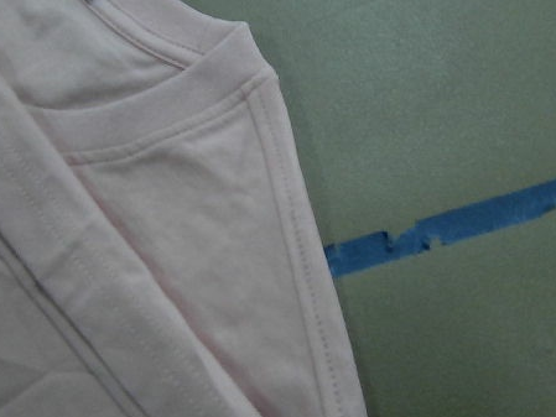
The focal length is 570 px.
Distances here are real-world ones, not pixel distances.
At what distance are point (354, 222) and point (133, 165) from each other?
7.6cm

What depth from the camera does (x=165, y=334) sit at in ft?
0.574

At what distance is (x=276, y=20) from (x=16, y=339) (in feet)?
0.452

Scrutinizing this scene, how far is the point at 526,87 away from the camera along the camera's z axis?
18.9 centimetres

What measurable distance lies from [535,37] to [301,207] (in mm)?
99

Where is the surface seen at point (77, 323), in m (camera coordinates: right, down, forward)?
(-0.062, 0.036, 0.178)

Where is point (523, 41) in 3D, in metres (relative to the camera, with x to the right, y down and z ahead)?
(0.083, -0.057, 0.194)

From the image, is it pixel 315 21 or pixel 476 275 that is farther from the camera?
pixel 315 21

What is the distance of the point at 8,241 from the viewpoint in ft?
0.614

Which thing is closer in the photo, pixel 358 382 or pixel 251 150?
pixel 358 382

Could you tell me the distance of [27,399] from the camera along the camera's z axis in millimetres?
173

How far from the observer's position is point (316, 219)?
0.597 ft

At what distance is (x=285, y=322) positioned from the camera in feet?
0.571

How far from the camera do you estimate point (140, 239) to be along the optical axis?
0.605 ft

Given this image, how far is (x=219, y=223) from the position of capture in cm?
18.3

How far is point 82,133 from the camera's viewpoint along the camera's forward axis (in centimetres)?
19.6

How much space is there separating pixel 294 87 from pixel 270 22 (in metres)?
0.027

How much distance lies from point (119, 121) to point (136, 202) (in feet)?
0.099

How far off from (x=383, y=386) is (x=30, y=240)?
11.9cm

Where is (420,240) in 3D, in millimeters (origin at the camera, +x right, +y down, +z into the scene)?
(44, 10, 178)

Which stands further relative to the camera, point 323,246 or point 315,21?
point 315,21
